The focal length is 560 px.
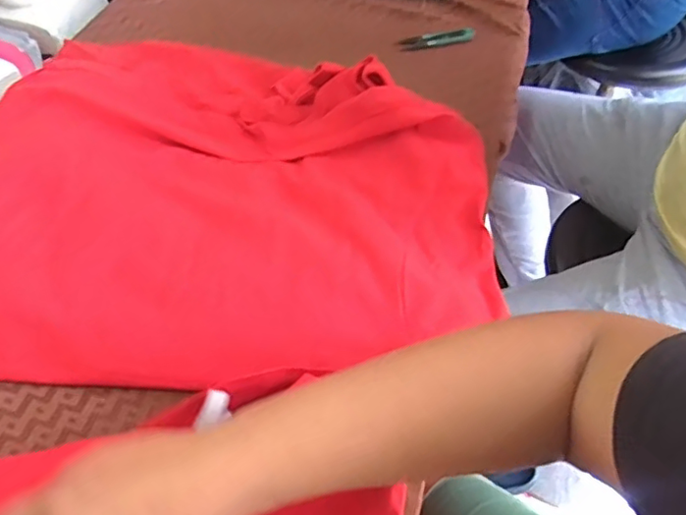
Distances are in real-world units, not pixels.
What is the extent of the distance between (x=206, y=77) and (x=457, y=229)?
33.8cm

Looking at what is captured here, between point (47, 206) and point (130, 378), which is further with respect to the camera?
point (47, 206)

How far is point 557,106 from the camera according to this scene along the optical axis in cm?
83.8

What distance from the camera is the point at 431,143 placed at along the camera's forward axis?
1.726 feet

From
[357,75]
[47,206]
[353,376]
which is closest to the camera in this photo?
[353,376]

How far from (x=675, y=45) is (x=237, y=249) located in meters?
1.062

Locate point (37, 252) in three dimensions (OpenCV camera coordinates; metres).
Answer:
(-0.241, -0.004, 0.449)

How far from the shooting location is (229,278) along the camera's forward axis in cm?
43.6

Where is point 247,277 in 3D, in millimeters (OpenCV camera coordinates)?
(-74, 16, 437)

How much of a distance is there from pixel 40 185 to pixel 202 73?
0.232 meters

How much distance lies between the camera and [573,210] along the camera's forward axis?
2.663 ft

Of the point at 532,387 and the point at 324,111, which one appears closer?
the point at 532,387

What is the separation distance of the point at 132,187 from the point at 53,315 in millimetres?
131

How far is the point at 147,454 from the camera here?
26.1cm

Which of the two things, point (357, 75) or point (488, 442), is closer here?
point (488, 442)

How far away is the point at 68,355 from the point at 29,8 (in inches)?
22.43

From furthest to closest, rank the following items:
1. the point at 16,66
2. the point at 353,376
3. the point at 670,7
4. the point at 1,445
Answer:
1. the point at 670,7
2. the point at 16,66
3. the point at 1,445
4. the point at 353,376

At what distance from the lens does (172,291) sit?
429 mm

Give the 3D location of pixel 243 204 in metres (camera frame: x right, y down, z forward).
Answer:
(-0.086, -0.046, 0.492)

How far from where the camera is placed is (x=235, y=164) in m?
0.539

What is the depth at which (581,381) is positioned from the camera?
0.927 ft

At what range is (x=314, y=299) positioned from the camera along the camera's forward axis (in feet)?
1.399

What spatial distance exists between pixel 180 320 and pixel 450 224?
241 mm
